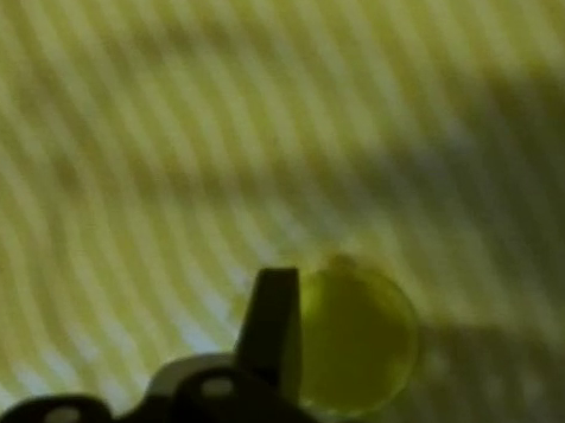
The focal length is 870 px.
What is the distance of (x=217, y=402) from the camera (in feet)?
0.37

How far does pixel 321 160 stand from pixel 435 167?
2.4cm

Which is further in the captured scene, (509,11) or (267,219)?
(267,219)

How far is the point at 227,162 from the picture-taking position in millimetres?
190

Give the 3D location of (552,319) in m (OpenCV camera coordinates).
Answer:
(0.054, 0.022, 0.169)

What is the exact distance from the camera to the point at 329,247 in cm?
18.4

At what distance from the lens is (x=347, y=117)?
18.0 cm

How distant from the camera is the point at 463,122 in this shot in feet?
0.56

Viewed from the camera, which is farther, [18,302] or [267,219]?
[18,302]

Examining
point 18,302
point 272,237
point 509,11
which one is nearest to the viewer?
point 509,11

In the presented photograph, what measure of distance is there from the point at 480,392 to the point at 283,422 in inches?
3.10

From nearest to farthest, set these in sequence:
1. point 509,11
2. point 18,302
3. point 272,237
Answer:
1. point 509,11
2. point 272,237
3. point 18,302

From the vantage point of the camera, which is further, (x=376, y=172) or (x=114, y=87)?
(x=114, y=87)

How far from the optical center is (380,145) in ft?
0.58

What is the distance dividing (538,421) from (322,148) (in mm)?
71

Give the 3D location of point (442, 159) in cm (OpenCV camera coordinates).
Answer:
(3.2, -1.1, 17.4)

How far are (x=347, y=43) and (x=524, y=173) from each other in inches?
1.78

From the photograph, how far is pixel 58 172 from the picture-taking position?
0.674ft

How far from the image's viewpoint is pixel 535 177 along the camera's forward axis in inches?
6.60

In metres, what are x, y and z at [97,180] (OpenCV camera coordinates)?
(-0.041, -0.007, 0.202)

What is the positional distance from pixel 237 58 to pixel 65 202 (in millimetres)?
53

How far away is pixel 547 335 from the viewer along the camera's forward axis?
170 millimetres
